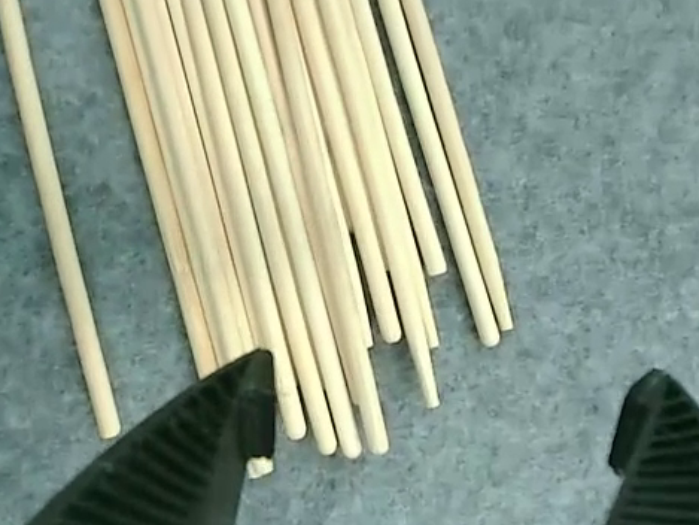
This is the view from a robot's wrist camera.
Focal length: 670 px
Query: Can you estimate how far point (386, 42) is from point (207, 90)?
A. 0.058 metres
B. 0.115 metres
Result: A
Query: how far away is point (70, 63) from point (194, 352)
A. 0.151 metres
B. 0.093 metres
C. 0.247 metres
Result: B
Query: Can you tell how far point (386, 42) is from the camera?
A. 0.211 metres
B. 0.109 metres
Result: A
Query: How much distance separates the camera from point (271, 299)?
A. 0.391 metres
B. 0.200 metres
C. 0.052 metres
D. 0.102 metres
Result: B
